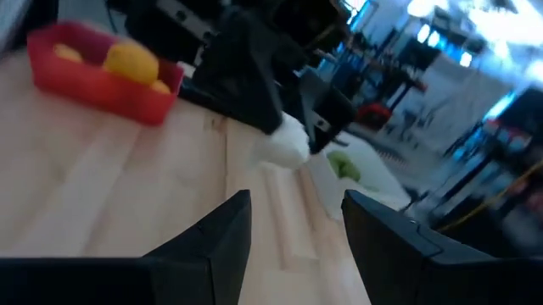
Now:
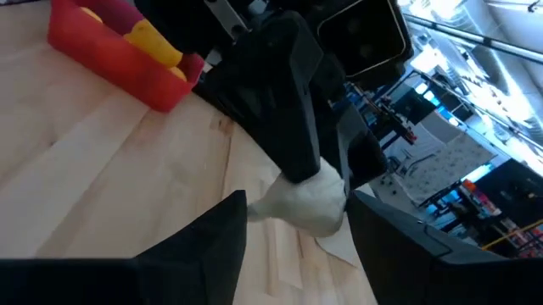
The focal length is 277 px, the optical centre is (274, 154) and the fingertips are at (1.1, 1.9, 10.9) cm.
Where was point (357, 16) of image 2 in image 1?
[297, 1]
